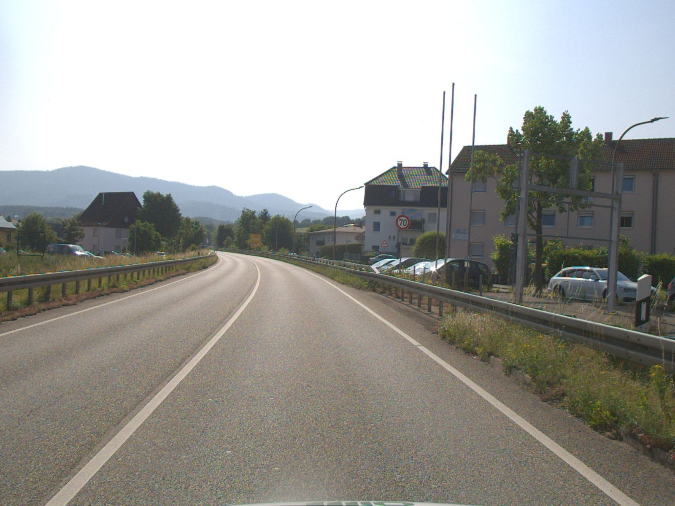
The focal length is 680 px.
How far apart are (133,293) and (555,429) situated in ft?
65.1

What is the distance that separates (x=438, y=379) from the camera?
27.0 ft

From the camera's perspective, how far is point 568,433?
5.91 m

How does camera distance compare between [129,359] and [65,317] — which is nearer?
[129,359]

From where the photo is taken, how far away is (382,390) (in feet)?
24.6

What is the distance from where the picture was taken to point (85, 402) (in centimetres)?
674

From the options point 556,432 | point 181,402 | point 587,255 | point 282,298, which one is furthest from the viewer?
point 587,255

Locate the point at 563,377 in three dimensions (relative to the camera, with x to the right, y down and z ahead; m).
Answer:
(2.45, 1.29, 7.45)

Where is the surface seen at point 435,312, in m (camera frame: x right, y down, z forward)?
(2.61, 1.52, 18.28)

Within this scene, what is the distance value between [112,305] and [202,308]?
265cm

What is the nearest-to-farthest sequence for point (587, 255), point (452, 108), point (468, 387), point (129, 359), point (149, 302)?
point (468, 387) < point (129, 359) < point (149, 302) < point (452, 108) < point (587, 255)

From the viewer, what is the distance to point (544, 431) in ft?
19.3

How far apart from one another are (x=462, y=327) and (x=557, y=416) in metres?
5.00

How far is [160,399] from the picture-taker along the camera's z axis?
272 inches

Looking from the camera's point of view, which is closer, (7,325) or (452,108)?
(7,325)

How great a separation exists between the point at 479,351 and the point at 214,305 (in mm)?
10301

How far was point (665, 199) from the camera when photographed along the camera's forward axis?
169 feet

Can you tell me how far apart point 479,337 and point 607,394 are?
452 centimetres

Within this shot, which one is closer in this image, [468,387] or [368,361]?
[468,387]

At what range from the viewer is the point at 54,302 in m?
17.5

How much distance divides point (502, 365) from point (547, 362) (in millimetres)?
1223

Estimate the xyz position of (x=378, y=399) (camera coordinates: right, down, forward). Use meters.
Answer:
(0.42, 1.45, 7.08)

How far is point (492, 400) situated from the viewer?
7.09m
